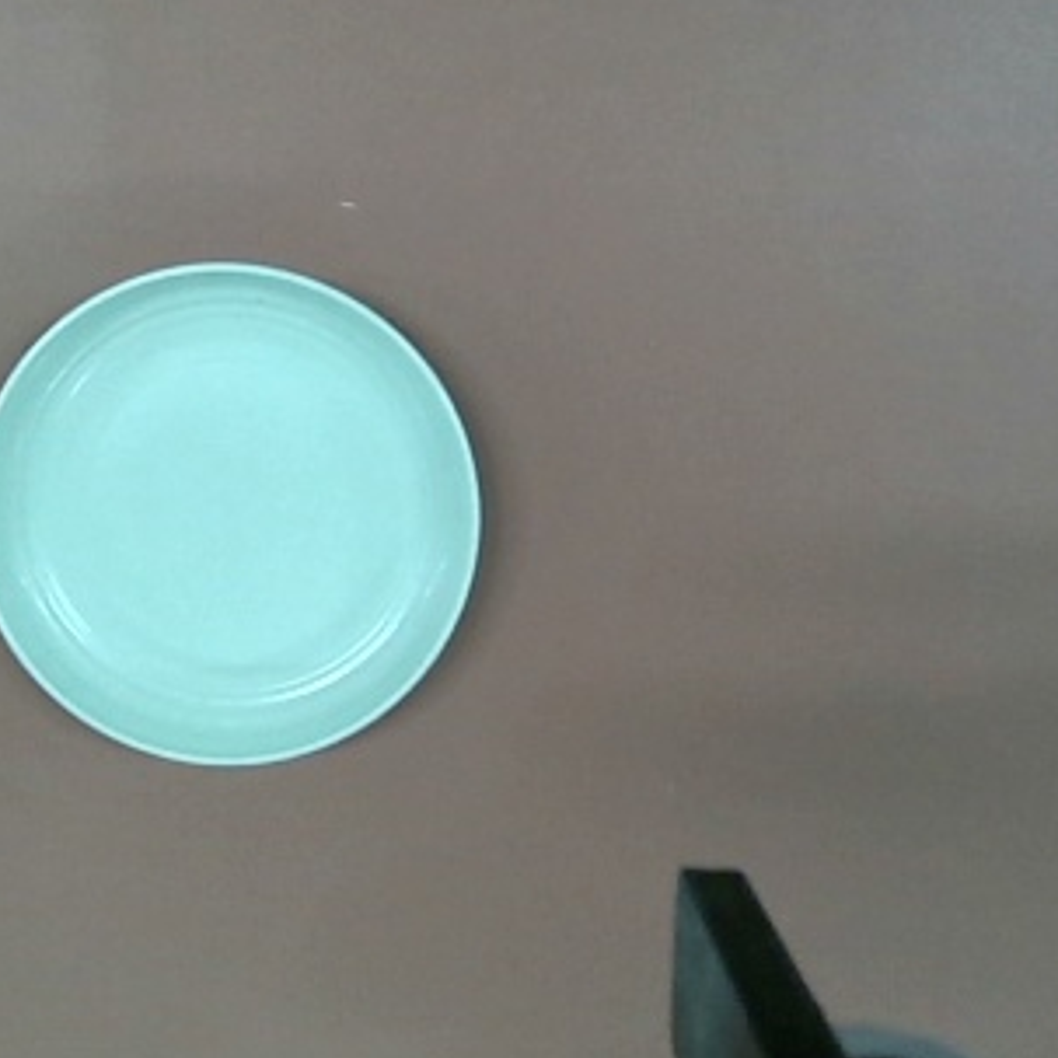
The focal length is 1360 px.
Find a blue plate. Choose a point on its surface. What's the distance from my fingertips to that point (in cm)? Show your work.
Where the fingertips would meet: at (290, 898), depth ≈ 16.4 cm
Blue plate: at (225, 487), depth ≈ 54.3 cm
Ahead = object depth - fingertip depth = 54.3 - 16.4 = 37.9 cm
Right of the fingertips ≈ -5.1 cm
Down from the fingertips ≈ -2.8 cm
Straight-line distance = sqrt(ahead^2 + right^2 + down^2) = sqrt(37.9^2 + (-5.1)^2 + (-2.8)^2) = 38.3 cm
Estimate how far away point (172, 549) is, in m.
0.55
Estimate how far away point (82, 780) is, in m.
0.56
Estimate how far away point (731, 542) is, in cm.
54.6
